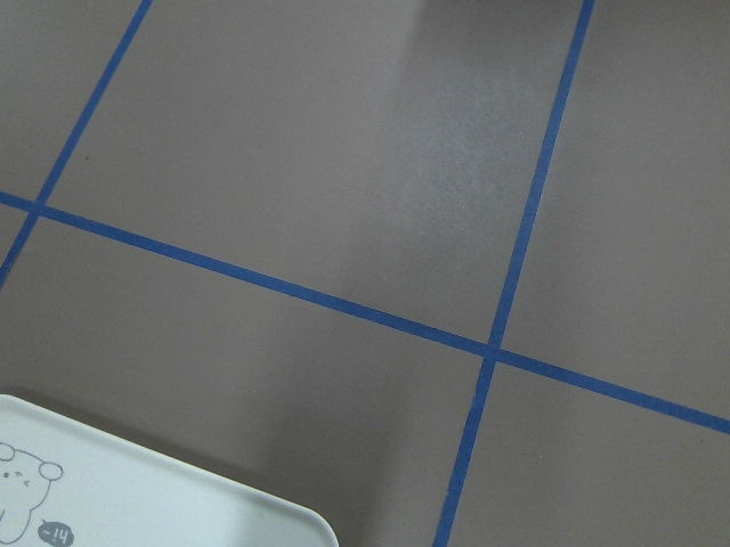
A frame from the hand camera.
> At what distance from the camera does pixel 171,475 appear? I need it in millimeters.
about 391 mm
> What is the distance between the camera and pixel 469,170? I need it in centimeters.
about 45.0 cm
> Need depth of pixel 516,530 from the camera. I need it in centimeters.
about 37.7 cm
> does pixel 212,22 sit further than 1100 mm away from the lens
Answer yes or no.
no
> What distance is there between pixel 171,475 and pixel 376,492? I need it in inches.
about 6.0 in
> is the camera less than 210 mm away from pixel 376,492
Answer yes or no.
no
